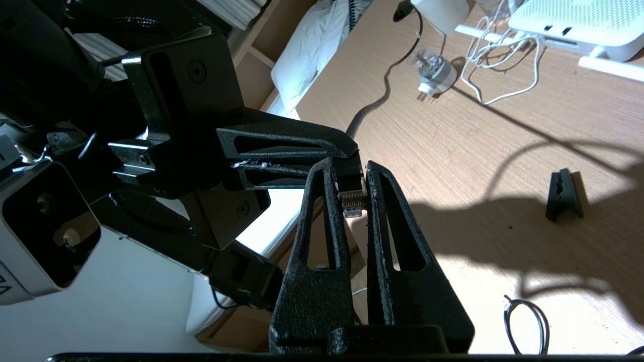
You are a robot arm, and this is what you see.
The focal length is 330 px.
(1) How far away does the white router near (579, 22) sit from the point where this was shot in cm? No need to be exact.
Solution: 42 centimeters
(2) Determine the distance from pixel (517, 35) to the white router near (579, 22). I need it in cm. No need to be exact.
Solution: 9 centimeters
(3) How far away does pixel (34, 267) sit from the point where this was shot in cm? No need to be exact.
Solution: 12 centimeters
